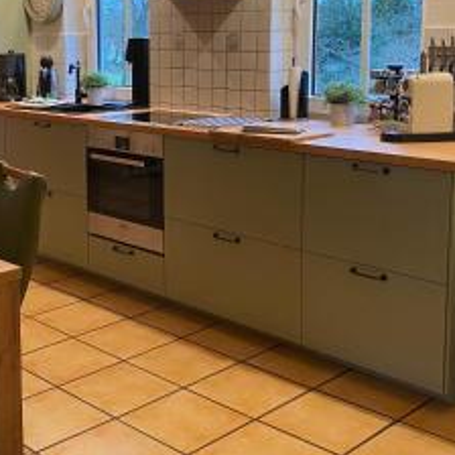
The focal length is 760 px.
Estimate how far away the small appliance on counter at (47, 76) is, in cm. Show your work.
Edges: (47, 55), (45, 97)
Physical span ≈ 27.5 cm
Apparent span = sqrt((47 - 45)^2 + (97 - 55)^2) = 42 px
Distance from the camera = focal length * physical span / apparent span = 760 * 27.5 / 42 = 497.6 cm
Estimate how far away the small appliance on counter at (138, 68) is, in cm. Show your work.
Edges: (138, 37), (138, 108)
Physical span ≈ 39.8 cm
Apparent span = 108 - 37 = 71 px
Distance from the camera = focal length * physical span / apparent span = 760 * 39.8 / 71 = 426.0 cm
